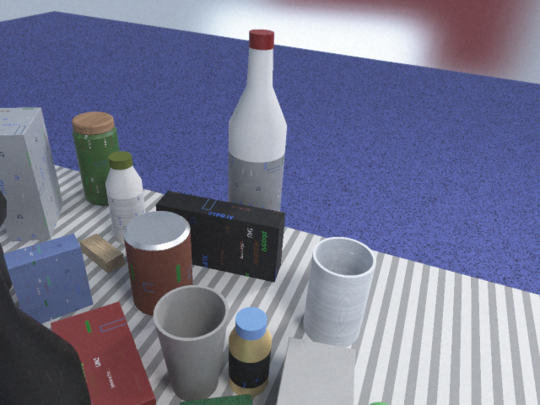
Between the mug at (337,293) and the box at (230,234), the one that comes first in depth is the mug.
The depth of the block at (102,253) exceeds that of the can at (157,256) by 11.7 centimetres.
The actual distance between the mug at (337,293) and the block at (102,253) is close to 32.7 centimetres.
Comparing how far the point at (96,322) and the point at (489,311) are from the camera, the nearer is the point at (96,322).
The z-distance from the camera to the point at (75,163) is 241.3 centimetres.
From the lens, the point at (151,197) is about 75.8 centimetres away.
Of the point at (168,338) and the point at (445,188), the lower depth value goes to the point at (168,338).
